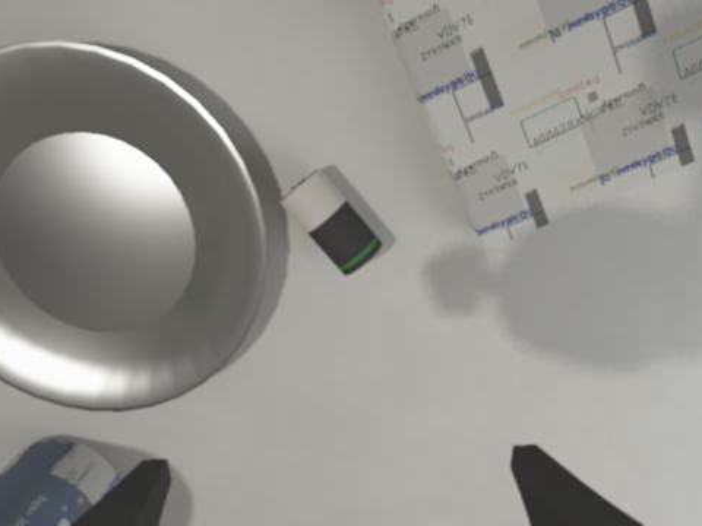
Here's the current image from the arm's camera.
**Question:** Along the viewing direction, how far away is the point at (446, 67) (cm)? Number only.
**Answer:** 22.9

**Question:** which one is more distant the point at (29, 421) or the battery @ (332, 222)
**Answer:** point at (29, 421)

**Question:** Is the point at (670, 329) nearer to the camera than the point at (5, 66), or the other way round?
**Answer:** point at (5, 66)

